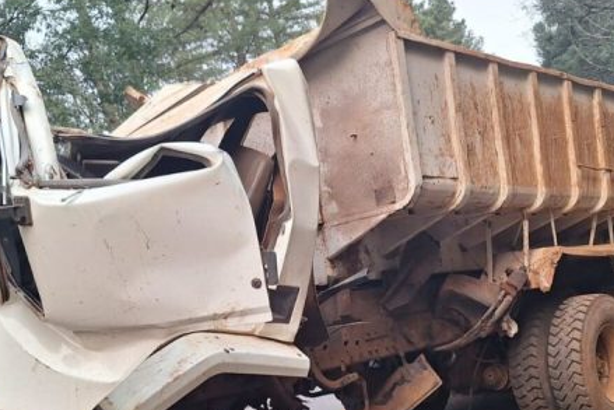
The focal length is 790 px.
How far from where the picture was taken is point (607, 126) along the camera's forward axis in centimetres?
625

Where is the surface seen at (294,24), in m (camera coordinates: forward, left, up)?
(26.11, 0.40, 5.81)

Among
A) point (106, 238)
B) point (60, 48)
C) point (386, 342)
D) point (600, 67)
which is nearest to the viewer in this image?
point (106, 238)

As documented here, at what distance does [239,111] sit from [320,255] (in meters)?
1.20

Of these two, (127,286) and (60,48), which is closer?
(127,286)

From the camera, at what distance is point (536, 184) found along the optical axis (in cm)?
530

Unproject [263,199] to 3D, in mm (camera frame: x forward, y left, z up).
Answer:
(3612, 197, 23)

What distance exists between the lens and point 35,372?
2810mm

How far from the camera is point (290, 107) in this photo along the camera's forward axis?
11.8 feet

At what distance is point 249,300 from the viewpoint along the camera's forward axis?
3010 mm

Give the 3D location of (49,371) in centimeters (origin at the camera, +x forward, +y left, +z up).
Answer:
(278, 91, -59)

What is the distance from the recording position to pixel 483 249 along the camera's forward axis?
17.8 feet

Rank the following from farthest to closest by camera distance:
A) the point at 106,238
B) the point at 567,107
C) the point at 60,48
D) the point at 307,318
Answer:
1. the point at 60,48
2. the point at 567,107
3. the point at 307,318
4. the point at 106,238

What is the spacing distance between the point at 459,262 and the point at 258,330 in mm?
2528

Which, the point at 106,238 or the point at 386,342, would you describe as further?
the point at 386,342

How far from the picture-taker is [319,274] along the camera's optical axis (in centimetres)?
467

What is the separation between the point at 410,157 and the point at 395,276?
1.05 metres

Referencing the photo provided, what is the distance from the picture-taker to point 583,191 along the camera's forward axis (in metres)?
5.79

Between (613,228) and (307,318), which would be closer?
(307,318)

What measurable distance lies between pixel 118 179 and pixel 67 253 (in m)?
0.36

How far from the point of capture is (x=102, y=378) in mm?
2724

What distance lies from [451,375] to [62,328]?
3.59m

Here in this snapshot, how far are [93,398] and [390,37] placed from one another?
2602 millimetres
